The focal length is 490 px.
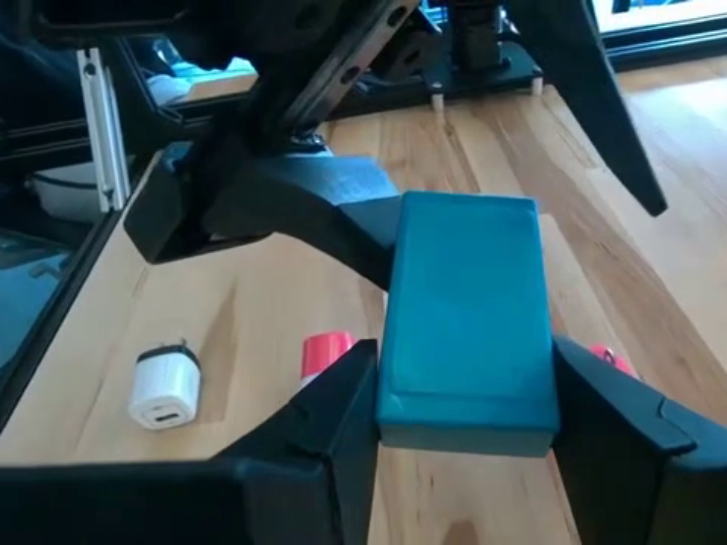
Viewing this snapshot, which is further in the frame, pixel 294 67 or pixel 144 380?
pixel 144 380

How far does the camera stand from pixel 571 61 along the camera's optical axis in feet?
0.317

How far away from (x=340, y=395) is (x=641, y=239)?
0.312 meters

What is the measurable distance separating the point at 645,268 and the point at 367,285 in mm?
184

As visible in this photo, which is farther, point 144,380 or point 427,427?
point 144,380

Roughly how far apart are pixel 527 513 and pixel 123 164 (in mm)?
462

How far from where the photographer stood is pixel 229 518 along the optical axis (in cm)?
3.8

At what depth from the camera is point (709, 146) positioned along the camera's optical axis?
38.0 centimetres

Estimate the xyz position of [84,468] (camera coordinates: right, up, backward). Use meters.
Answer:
(-0.020, -0.014, -0.038)

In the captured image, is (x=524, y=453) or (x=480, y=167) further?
(x=480, y=167)

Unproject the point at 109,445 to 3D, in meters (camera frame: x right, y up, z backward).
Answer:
(-0.138, -0.095, -0.285)

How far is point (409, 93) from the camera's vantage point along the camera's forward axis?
20.48 inches

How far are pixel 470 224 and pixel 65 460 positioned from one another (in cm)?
27.5

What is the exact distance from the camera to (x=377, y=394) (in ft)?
0.297

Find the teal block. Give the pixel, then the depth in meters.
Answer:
[468, 317], 0.098 meters

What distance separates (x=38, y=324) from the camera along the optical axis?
14.69 inches

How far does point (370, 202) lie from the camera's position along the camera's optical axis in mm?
146

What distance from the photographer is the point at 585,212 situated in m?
0.348
